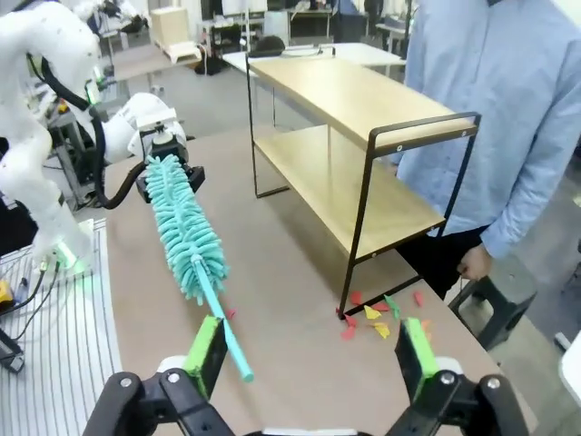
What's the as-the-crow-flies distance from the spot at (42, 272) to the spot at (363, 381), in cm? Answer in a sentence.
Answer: The 3D distance between the spot at (42, 272) and the spot at (363, 381) comes to 84.8 cm.
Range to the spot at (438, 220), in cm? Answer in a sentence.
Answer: The range from the camera to the spot at (438, 220) is 46.4 cm.
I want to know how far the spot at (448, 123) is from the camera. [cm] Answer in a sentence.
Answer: The camera's distance to the spot at (448, 123) comes out to 37.7 cm.
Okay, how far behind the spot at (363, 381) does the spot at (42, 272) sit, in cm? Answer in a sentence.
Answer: The spot at (42, 272) is more remote from the camera than the spot at (363, 381) by 28.7 cm.
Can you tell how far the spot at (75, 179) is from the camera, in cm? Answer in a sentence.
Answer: The depth at the spot at (75, 179) is 224.0 cm.
